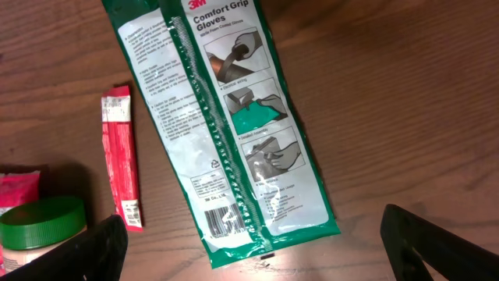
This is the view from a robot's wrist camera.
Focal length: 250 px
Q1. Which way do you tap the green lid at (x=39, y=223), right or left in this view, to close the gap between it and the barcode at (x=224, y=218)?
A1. right

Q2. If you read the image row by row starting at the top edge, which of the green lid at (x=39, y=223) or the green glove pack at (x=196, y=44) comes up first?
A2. the green glove pack

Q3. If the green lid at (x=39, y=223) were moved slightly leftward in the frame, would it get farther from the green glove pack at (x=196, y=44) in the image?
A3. yes

